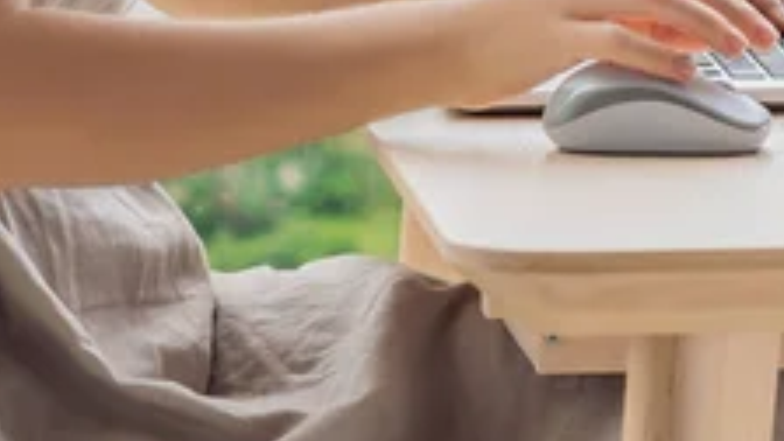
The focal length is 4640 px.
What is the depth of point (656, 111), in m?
2.236
